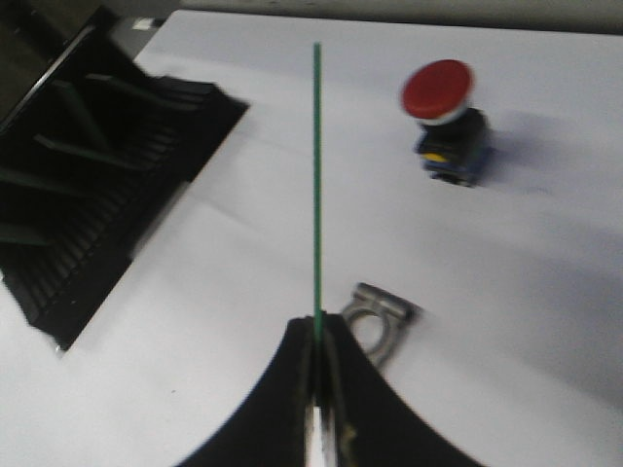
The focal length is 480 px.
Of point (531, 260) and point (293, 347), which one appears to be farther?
point (531, 260)

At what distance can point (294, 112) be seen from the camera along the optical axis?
0.425 meters

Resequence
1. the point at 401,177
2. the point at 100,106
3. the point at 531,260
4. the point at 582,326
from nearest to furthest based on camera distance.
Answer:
1. the point at 582,326
2. the point at 531,260
3. the point at 401,177
4. the point at 100,106

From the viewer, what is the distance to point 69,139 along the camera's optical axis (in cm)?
51.2

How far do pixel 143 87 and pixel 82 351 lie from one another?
0.285 meters

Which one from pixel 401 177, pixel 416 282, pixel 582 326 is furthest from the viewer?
pixel 401 177

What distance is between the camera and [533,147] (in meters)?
0.297

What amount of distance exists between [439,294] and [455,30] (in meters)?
0.221

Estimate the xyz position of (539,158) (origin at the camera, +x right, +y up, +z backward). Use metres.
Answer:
(0.139, 0.039, -0.291)

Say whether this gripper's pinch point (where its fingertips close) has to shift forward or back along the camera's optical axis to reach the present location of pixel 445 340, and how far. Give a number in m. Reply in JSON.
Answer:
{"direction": "forward", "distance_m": 0.148}

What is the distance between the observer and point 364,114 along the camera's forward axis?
38.2 centimetres

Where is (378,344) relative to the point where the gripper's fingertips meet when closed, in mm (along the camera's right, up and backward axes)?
(36, -37, -154)

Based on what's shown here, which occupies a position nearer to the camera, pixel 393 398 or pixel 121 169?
pixel 393 398

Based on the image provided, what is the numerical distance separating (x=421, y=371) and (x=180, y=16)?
1.828 ft

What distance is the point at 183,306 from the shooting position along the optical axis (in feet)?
1.221

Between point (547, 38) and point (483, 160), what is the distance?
10.9 centimetres

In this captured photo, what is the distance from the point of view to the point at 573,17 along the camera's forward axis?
1.054 feet

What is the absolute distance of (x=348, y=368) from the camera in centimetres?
8.7

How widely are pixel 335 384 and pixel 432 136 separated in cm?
22.5

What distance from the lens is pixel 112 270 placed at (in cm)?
42.3

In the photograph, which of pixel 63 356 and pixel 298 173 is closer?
pixel 298 173

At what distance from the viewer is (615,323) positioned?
23.1cm

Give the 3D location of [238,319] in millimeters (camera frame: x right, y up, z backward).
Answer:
(-50, -69, -340)

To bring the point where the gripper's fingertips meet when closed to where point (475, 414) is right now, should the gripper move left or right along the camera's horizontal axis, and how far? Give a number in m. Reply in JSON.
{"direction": "right", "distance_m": 0.080}

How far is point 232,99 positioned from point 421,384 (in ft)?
1.030

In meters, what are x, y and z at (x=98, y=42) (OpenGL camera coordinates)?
(-0.217, 0.187, -0.502)

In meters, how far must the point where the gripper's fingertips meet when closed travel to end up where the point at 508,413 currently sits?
0.162
